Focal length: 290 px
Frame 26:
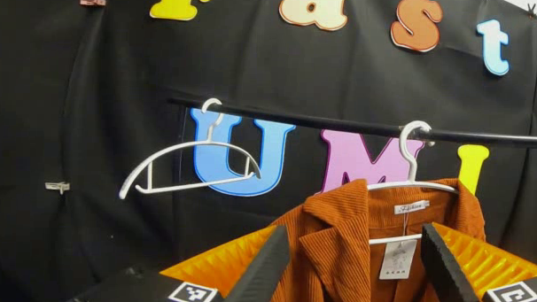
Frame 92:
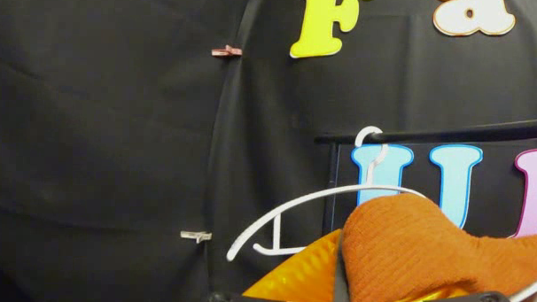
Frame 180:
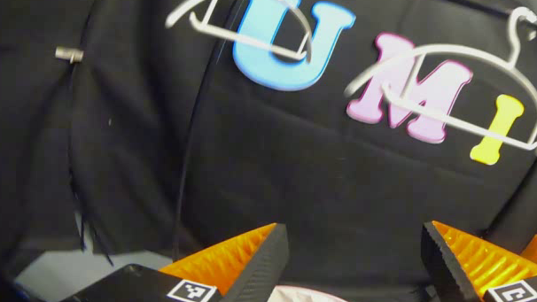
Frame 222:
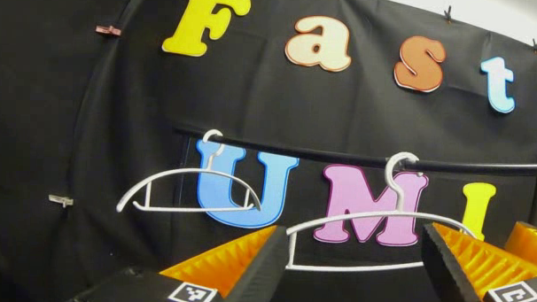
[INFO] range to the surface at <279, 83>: 93.4 centimetres
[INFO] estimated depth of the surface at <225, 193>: 88.7 centimetres
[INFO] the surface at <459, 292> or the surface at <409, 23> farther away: The surface at <409, 23>
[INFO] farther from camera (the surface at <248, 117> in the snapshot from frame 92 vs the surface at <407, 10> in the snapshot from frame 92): The surface at <248, 117> in the snapshot from frame 92
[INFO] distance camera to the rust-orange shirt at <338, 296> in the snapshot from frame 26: 30.9 centimetres
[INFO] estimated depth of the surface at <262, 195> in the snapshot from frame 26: 88.0 centimetres
